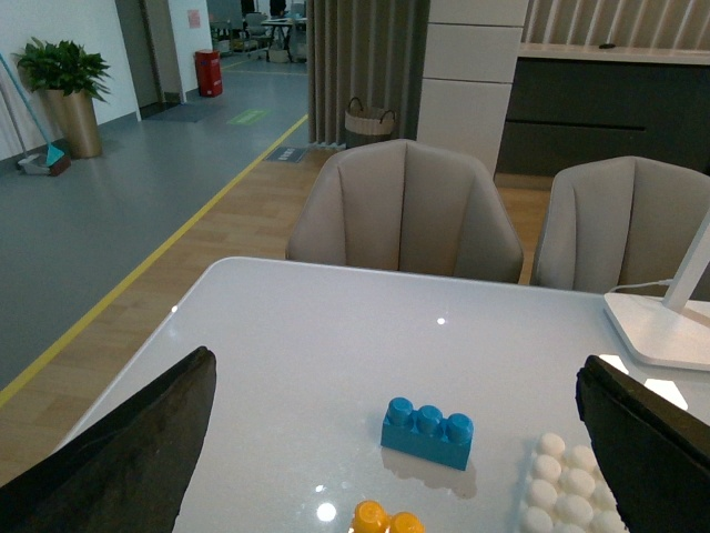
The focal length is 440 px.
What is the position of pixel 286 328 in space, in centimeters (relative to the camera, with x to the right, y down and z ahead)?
(-10.2, 8.4, 67.7)

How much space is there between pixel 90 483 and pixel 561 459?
0.50 meters

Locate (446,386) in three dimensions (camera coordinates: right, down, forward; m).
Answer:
(0.120, 0.148, 0.574)

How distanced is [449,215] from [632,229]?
0.34 meters

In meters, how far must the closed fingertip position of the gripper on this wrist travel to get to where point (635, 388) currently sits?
0.05

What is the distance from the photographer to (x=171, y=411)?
7.9 centimetres

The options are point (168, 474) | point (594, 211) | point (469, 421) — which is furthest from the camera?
point (594, 211)

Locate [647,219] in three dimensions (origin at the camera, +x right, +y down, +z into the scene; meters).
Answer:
(0.541, -0.099, 0.809)

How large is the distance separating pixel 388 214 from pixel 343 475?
556 millimetres

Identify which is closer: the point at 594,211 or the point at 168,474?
the point at 168,474

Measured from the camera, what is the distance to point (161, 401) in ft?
0.26

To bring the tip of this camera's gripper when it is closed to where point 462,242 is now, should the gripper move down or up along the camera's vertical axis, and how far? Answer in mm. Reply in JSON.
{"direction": "up", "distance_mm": 81}

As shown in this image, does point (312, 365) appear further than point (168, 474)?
Yes

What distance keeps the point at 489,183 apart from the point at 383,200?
207 millimetres

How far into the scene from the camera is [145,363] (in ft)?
1.97

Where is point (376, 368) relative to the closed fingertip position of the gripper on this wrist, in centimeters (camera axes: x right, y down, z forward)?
(2.2, 10.8, 50.3)

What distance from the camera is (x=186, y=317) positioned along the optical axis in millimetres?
695

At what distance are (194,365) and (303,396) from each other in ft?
1.60

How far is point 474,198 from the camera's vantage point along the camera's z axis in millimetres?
836

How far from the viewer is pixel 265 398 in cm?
55.4

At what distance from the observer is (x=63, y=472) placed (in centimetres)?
6.3

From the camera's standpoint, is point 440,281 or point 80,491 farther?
point 440,281

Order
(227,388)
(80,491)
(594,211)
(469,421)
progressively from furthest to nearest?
(594,211), (227,388), (469,421), (80,491)

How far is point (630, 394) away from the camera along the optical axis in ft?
0.27

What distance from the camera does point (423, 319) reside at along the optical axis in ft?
2.33

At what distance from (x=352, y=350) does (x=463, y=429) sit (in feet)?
0.75

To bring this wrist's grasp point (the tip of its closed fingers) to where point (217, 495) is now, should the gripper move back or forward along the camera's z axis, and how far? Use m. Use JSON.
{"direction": "forward", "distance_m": 0.337}
